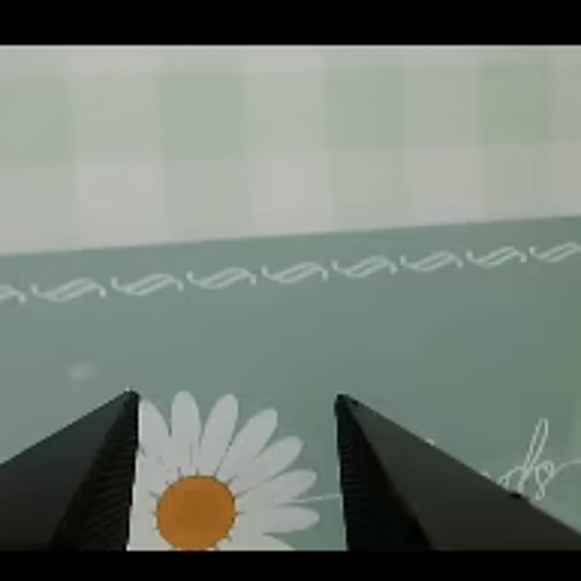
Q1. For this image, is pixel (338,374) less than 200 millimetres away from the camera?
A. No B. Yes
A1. A.

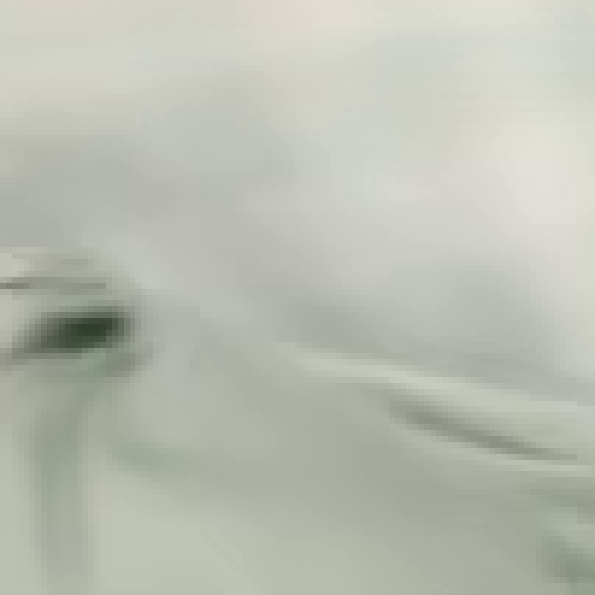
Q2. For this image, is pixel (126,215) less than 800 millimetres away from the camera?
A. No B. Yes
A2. B.

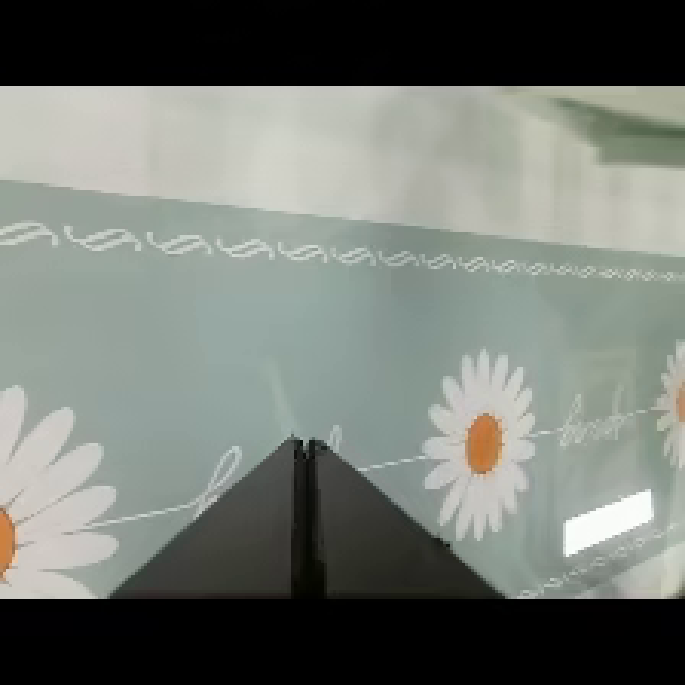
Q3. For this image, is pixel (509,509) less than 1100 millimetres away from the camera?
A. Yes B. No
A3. A.

